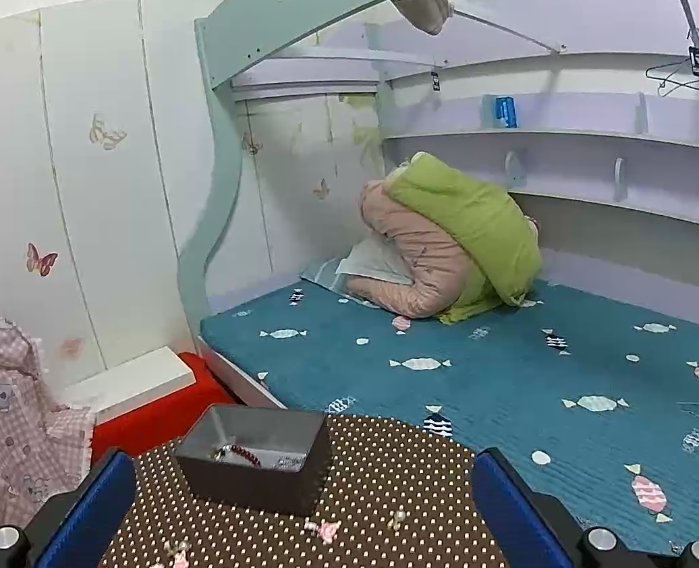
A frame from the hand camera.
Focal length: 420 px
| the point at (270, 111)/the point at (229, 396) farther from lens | The point at (270, 111). |
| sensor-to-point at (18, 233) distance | 1.11 metres. |
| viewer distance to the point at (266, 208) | 1.73 metres. |
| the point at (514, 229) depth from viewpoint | 1.35 metres. |
